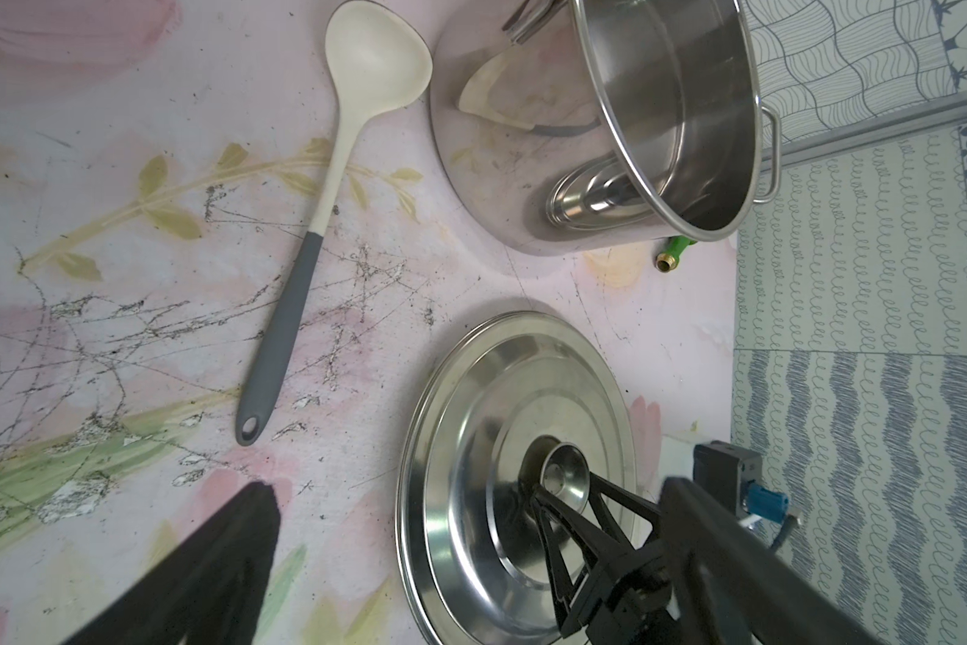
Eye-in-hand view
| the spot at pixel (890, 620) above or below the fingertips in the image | below |
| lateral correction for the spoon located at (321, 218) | left: 10 cm |
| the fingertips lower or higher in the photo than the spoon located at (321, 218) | lower |
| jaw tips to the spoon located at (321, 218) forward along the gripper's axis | 21 cm |
